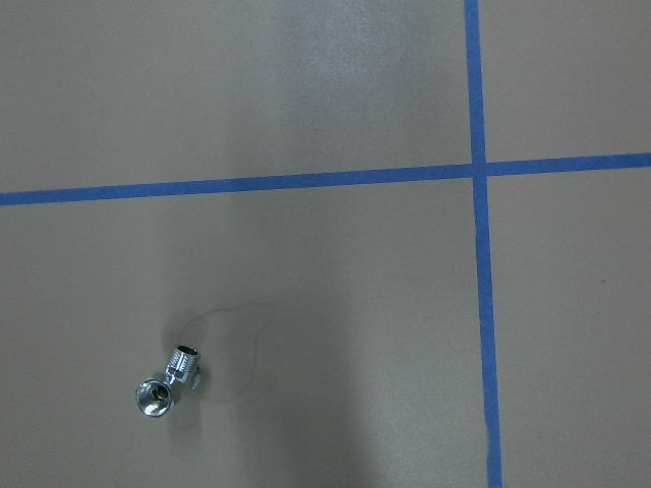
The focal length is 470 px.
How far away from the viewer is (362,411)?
347 millimetres

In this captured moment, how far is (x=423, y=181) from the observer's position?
0.35 meters

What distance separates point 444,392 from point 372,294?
8.8 centimetres

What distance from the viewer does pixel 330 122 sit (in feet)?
1.16

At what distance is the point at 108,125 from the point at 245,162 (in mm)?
114

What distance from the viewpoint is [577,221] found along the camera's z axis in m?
0.34

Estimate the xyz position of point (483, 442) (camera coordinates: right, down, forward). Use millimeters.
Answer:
(114, 145, 339)

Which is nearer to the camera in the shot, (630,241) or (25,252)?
(630,241)

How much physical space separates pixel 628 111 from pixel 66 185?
424 millimetres

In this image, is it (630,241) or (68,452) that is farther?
(68,452)

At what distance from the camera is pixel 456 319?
0.34m

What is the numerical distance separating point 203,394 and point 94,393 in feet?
0.29

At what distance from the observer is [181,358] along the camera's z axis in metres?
0.32

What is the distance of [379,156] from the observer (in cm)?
34.9

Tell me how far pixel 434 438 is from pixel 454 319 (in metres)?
0.09

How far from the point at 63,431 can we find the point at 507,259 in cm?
36.3

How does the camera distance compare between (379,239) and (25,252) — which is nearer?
(379,239)

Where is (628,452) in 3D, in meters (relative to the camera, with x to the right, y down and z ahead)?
(0.214, 0.150, 0.331)

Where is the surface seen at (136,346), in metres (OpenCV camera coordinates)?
(-0.146, 0.080, 0.362)

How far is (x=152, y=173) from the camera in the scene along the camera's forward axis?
36.3cm

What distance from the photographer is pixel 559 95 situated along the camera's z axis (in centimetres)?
33.9
